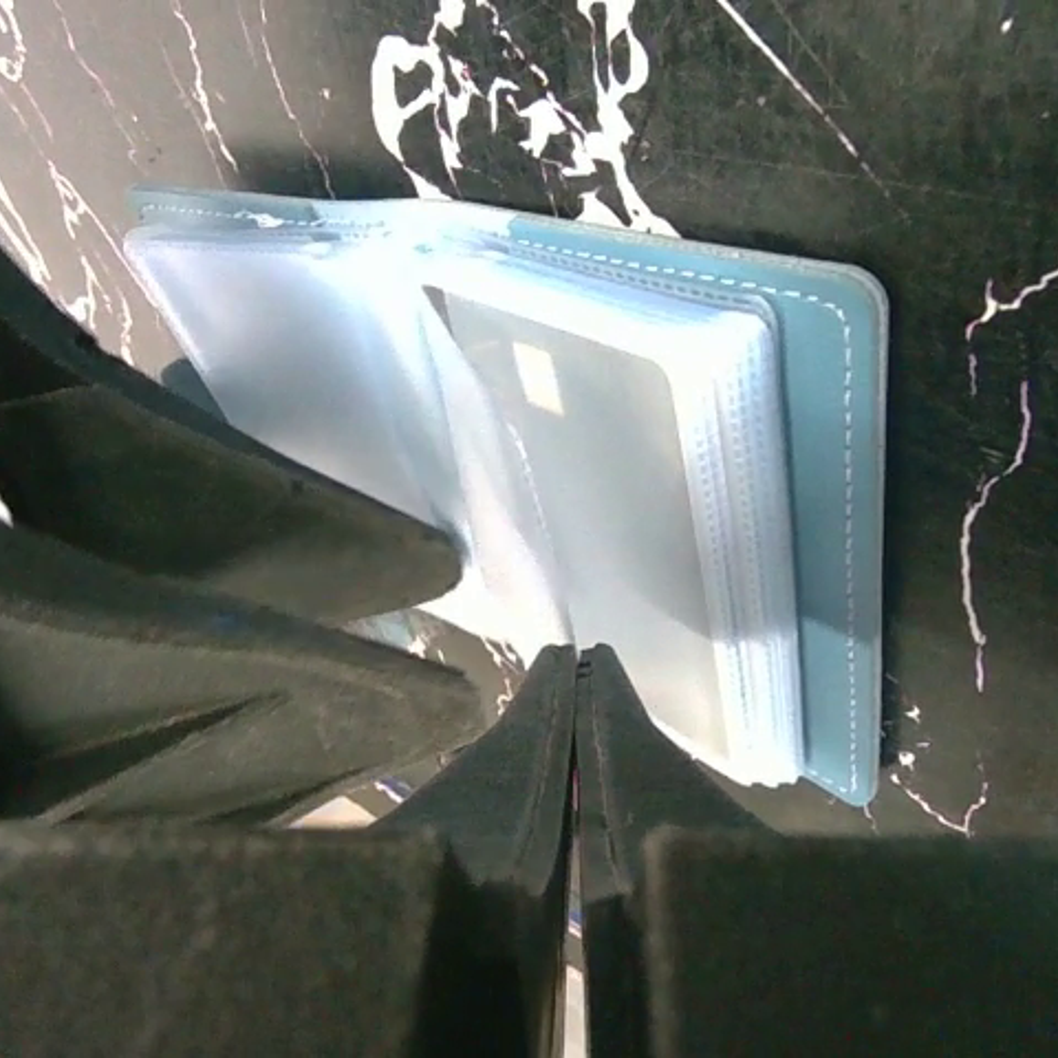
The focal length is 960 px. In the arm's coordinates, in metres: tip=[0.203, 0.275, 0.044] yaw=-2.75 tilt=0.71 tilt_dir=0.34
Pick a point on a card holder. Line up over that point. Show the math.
Card holder: pixel (596, 391)
Spot straight below the gripper: (655, 582)
Gap right in the image ≈ -0.015 m
Gap up in the image ≈ 0.032 m
Image right, in the arm's axes = (cos(yaw), sin(yaw)) = (cos(-2.75), sin(-2.75)) = (-0.924, -0.382)
Image up, in the arm's axes = (-sin(yaw), cos(yaw)) = (0.382, -0.924)
Move = gap right × image right + gap up × image up = -0.015 × (-0.924, -0.382) + 0.032 × (0.382, -0.924) = (0.026, -0.024) m
New position = tip + move = (0.203, 0.275) + (0.026, -0.024) = (0.229, 0.251) m
Distance to move = √(0.026² + (-0.024)²) = 0.035 m
Lined up already (within 0.02 m)? 0.035 ≥ 0.02, so no
